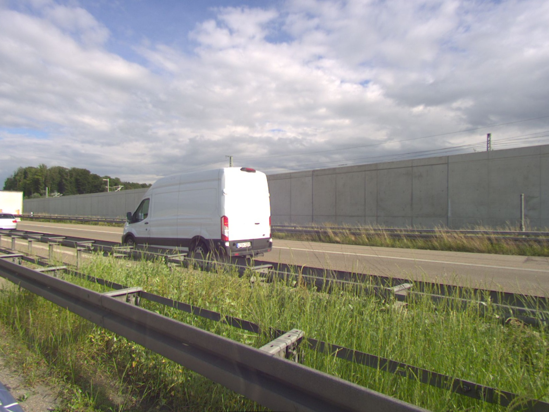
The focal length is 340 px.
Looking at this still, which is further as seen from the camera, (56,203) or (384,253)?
(56,203)

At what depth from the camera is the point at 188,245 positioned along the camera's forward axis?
31.5ft

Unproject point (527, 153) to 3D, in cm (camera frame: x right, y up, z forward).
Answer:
(1408, 281, 1992)

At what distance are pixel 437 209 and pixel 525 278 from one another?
49.2 feet

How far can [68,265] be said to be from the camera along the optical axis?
367 inches

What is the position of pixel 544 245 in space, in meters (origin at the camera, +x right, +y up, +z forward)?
(11.05, -1.60, 14.72)

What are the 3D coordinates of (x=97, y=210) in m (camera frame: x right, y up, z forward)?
(-27.20, -0.70, 51.05)

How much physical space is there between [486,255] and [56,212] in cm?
6511

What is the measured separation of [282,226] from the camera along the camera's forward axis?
7582 mm

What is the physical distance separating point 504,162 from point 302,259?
61.4 ft

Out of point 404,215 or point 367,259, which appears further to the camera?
point 404,215

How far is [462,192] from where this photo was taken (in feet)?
71.7

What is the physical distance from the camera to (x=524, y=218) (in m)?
19.9

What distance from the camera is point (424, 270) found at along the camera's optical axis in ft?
31.6

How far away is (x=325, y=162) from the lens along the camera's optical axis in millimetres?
7545

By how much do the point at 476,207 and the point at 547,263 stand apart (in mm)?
10262

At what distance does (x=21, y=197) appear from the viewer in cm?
3837

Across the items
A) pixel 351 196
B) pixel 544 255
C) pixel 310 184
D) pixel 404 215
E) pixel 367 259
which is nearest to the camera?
pixel 310 184

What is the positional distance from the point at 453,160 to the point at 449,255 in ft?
35.0

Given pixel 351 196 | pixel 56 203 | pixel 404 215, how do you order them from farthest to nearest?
pixel 56 203, pixel 404 215, pixel 351 196

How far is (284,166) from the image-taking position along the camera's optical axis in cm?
769

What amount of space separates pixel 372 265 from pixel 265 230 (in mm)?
4210

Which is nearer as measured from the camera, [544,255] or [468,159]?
[544,255]
